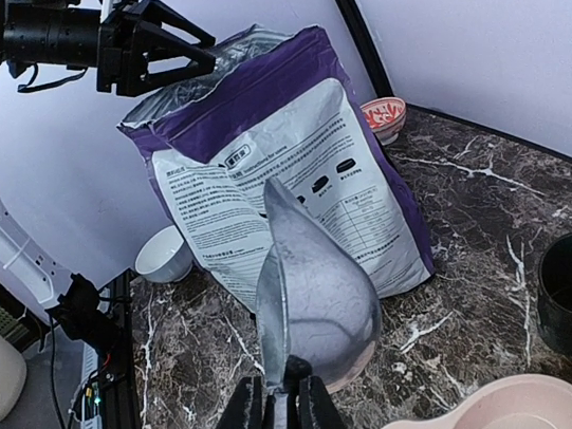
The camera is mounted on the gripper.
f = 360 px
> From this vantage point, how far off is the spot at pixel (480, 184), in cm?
47.1 cm
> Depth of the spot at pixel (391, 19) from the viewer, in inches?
24.6 in
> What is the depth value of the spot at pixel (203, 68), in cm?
29.9 cm
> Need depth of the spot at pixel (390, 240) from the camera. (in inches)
13.0 in
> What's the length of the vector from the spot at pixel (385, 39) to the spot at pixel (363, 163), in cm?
53.0 cm
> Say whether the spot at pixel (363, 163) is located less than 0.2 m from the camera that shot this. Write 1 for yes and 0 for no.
0
